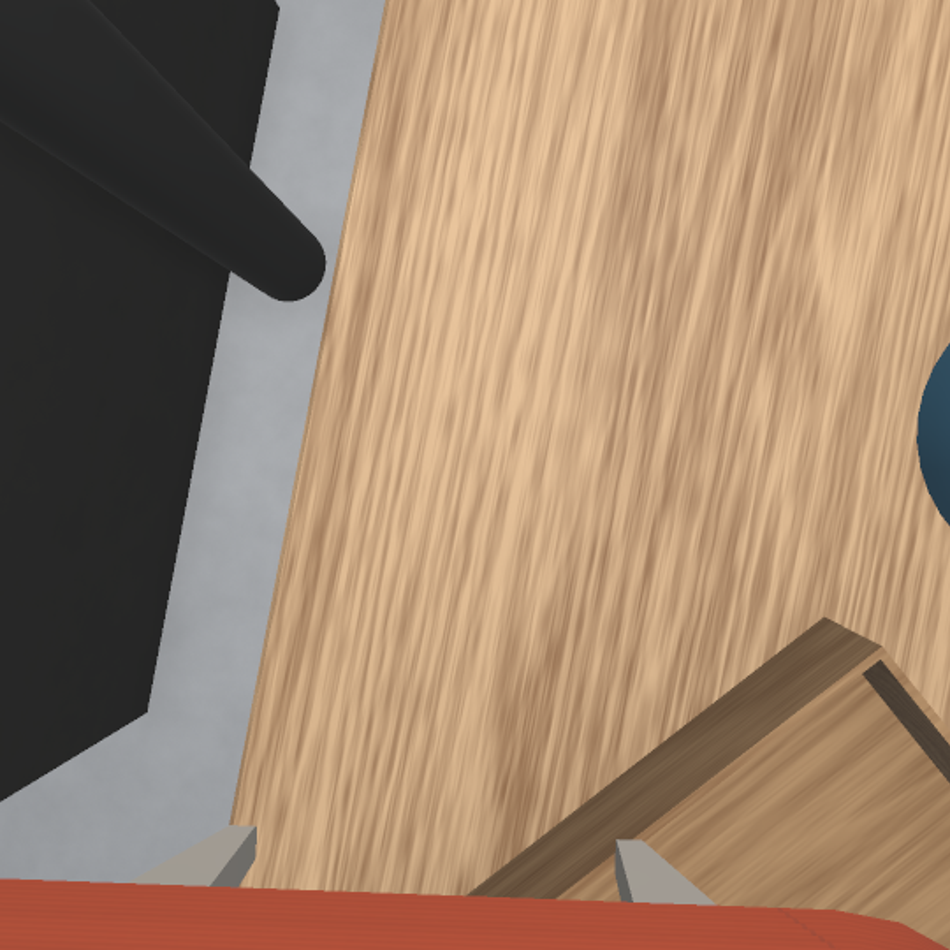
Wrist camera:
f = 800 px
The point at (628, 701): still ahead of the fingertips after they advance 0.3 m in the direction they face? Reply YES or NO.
NO

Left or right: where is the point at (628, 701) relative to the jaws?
right

